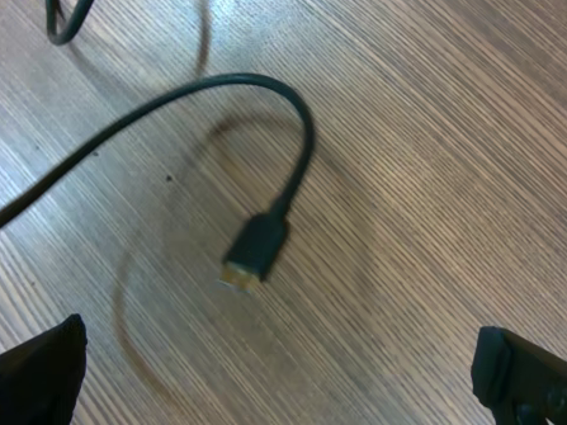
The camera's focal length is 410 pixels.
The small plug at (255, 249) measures 2.4 centimetres across.
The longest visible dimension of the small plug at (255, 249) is 4.4 centimetres.
